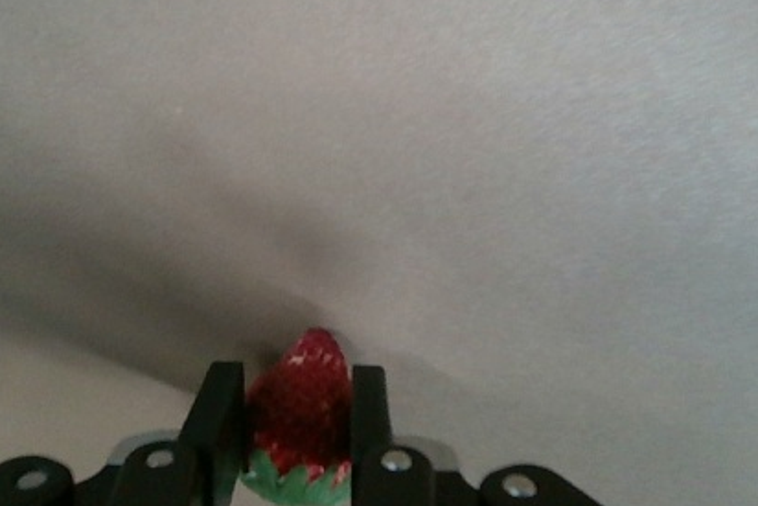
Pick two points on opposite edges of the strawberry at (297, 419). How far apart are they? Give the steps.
Physical size: about 3.2 cm
Edges: (297, 343), (297, 505)
Size in pixels = 505 - 343 = 162 px
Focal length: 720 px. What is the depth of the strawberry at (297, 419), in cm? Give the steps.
Distance = focal length * physical size / size in pixels = 720 * 3.2 / 162 = 14.2 cm
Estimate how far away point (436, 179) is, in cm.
15.6
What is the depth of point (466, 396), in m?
0.170
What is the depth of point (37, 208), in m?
0.153
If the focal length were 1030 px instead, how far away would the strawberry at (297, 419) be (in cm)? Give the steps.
Distance = focal length * physical size / size in pixels = 1030 * 3.2 / 162 = 20.3 cm
